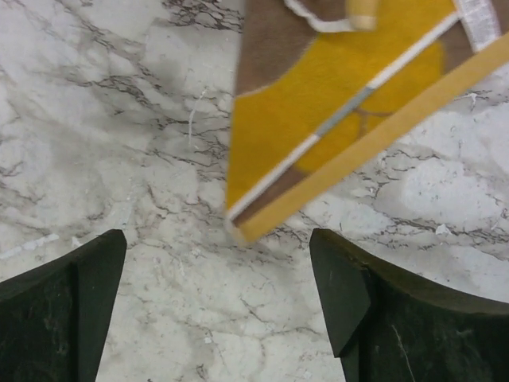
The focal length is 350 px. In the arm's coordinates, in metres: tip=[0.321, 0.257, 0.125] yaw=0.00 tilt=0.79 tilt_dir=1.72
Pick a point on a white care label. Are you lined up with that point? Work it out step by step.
White care label: at (478, 17)
Spot straight below the gripper: (243, 204)
Offset right in the picture ≈ 0.149 m
Offset up in the picture ≈ 0.121 m
Picture right, in the arm's axes = (cos(yaw), sin(yaw)) = (cos(0.00), sin(0.00)) = (1.000, 0.000)
Picture up, in the arm's axes = (-sin(yaw), cos(yaw)) = (0.000, 1.000)
Move = offset right × picture right + offset up × picture up = 0.149 × (1.000, 0.000) + 0.121 × (0.000, 1.000) = (0.149, 0.121) m
New position = tip + move = (0.321, 0.257) + (0.149, 0.121) = (0.470, 0.378) m
Distance to move = √(0.149² + 0.121²) = 0.192 m
Lined up (within 0.02 m)? 0.192 ≥ 0.02, so no
